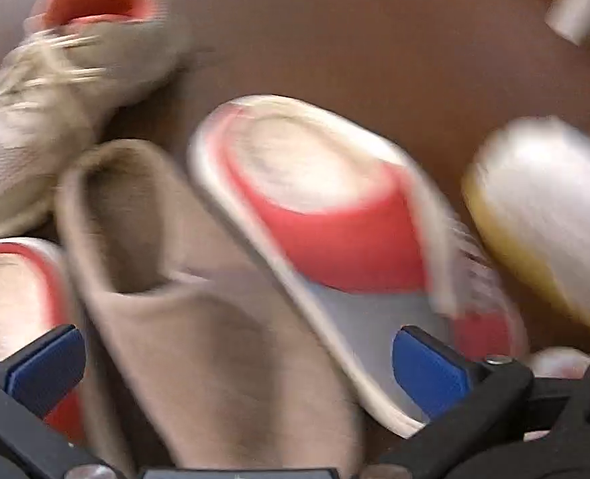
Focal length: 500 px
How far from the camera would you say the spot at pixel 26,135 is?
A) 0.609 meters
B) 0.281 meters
B
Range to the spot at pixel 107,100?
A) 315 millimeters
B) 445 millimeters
A
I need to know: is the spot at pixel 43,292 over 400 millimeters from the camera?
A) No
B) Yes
A
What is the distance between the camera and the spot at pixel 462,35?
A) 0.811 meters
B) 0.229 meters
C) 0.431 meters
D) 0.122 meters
C
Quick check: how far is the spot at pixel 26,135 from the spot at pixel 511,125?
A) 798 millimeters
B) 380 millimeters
B
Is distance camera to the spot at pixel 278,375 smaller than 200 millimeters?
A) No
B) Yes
A
